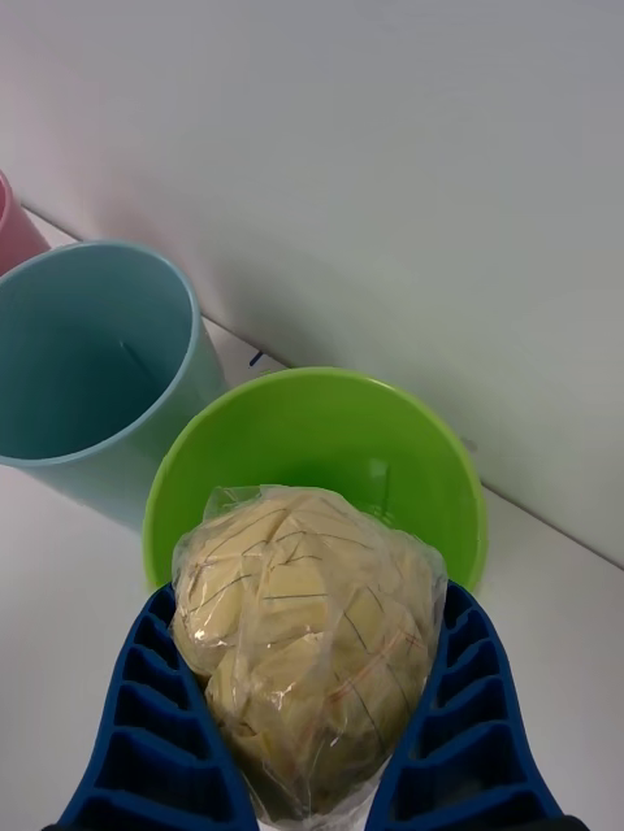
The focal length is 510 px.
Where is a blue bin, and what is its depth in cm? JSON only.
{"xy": [91, 365], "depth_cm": 44.1}
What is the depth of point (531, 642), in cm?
40.4
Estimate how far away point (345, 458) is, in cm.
38.1
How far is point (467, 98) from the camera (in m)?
0.231
